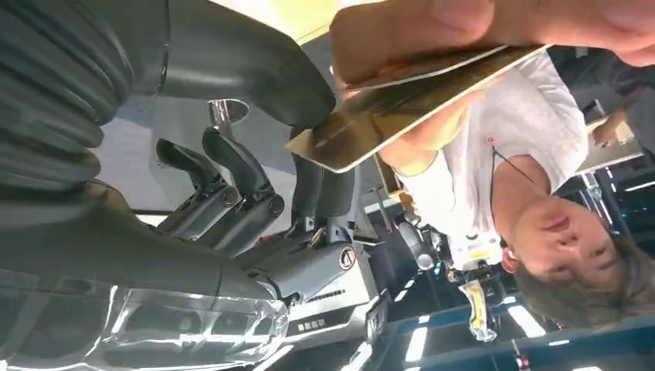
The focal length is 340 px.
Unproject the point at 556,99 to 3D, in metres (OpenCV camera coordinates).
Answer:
(0.519, -0.201, 0.751)

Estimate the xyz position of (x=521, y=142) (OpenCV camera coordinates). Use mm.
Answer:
(440, -103, 754)

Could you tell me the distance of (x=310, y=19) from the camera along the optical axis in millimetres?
422

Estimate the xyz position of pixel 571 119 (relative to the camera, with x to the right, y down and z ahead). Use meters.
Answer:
(0.547, -0.154, 0.742)

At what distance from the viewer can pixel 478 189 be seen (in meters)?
0.772

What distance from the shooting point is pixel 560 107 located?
29.47 inches

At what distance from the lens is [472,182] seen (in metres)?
0.772

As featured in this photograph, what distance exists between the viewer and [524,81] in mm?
764

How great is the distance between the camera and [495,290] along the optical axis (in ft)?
5.463

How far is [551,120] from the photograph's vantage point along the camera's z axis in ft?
2.432

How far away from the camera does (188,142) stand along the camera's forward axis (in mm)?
1148

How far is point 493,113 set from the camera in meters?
0.769

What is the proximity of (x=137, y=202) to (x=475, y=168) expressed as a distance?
1.925 metres

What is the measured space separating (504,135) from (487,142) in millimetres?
41
